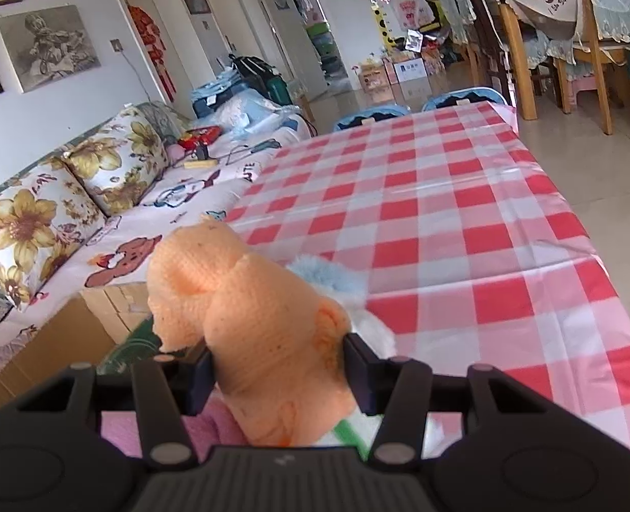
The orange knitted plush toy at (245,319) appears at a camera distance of 0.107 m.
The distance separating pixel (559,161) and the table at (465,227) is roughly 1.177 m.
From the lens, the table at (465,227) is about 0.395 m away.
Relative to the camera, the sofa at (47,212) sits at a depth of 0.926 m.
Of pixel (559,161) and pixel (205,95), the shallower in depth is pixel (559,161).
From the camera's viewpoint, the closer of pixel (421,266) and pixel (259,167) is pixel (421,266).
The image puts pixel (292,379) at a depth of 0.105 m.
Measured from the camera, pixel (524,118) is 1.612 m away.
